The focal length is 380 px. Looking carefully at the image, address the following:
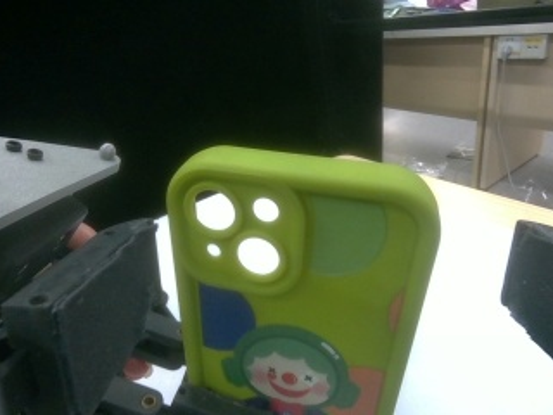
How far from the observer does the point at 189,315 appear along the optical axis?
11.3 cm

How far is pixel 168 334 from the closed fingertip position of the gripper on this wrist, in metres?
0.096

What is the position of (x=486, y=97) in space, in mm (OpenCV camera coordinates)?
(878, -459, 1520)

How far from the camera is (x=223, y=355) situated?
11.4 centimetres

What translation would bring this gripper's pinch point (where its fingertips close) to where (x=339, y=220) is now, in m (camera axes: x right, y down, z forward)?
(-0.001, -0.004, -0.031)

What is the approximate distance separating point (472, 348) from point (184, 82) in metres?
1.055

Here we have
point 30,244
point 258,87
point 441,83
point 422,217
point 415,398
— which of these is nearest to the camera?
point 422,217

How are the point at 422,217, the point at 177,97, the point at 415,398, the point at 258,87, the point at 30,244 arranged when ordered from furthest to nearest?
the point at 258,87 → the point at 177,97 → the point at 415,398 → the point at 30,244 → the point at 422,217

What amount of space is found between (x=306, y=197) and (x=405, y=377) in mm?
216

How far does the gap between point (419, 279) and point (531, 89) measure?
1.684 metres

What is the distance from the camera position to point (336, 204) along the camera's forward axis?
0.260 ft

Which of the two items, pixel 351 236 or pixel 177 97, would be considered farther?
pixel 177 97

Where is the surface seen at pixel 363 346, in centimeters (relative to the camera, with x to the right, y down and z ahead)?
(2.3, 3.6, 9.6)

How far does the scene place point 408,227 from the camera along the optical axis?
7.8 cm

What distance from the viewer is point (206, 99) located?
117.9 cm

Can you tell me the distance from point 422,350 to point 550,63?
150.6 cm

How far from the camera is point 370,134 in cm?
146.8

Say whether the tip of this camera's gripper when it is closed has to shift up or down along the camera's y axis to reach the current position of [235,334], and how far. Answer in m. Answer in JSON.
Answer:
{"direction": "down", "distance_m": 0.031}

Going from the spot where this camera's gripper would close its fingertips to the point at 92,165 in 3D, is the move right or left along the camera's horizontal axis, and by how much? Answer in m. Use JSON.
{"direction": "left", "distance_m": 0.070}

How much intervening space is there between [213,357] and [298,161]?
70 mm

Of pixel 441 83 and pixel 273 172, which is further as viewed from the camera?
pixel 441 83

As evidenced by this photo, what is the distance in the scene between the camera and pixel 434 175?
190.5 cm

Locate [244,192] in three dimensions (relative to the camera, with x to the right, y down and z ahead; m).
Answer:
(-0.007, -0.003, 0.083)

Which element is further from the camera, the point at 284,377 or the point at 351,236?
the point at 284,377

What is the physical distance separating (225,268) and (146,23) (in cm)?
109.0

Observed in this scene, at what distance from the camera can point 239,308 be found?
0.110 meters

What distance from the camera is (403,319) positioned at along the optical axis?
8.9cm
